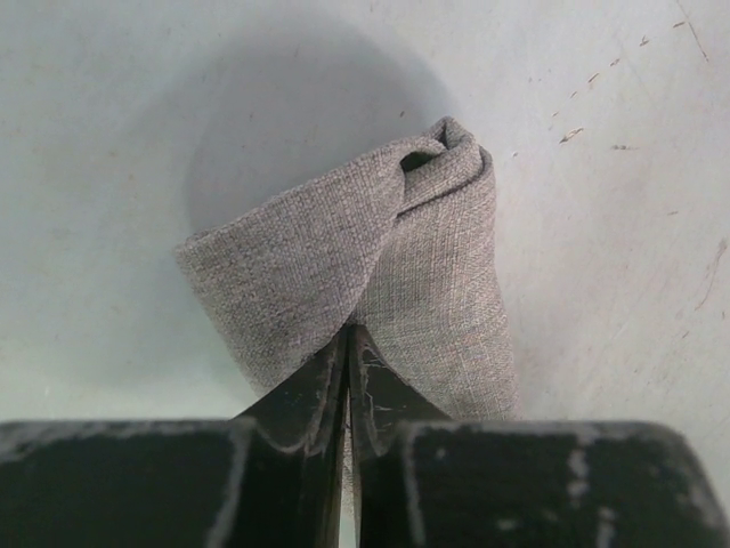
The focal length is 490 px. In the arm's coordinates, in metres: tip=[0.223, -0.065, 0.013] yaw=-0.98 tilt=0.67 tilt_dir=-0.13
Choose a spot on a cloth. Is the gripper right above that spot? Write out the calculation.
Cloth: at (365, 250)
Where the gripper would land: (330, 321)
Gap right in the image ≈ 0.000 m
Gap up in the image ≈ 0.030 m
Image right, in the arm's axes = (cos(yaw), sin(yaw)) = (cos(-0.98), sin(-0.98)) = (0.557, -0.830)
Image up, in the arm's axes = (-sin(yaw), cos(yaw)) = (0.830, 0.557)
Move = gap right × image right + gap up × image up = 0.000 × (0.557, -0.830) + 0.030 × (0.830, 0.557) = (0.025, 0.017) m
New position = tip + move = (0.223, -0.065) + (0.025, 0.017) = (0.248, -0.048) m
Distance to move = √(0.025² + 0.017²) = 0.030 m
Lined up (within 0.02 m)? 0.030 ≥ 0.02, so no
